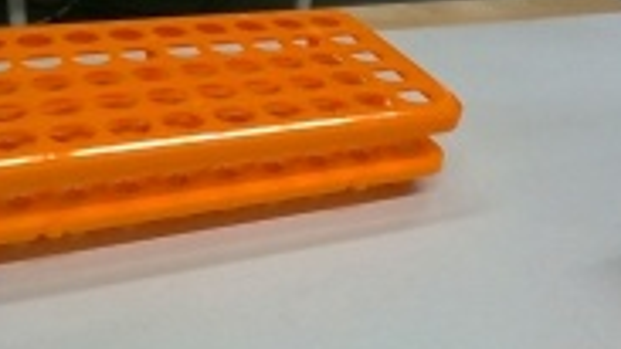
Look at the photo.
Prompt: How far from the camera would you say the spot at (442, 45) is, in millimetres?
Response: 538

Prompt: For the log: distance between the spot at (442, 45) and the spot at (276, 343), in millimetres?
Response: 329

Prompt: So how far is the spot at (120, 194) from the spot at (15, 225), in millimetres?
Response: 43

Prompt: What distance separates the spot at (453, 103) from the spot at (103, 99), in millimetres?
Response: 158

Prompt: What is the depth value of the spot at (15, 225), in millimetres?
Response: 270

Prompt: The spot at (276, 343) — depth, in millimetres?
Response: 268

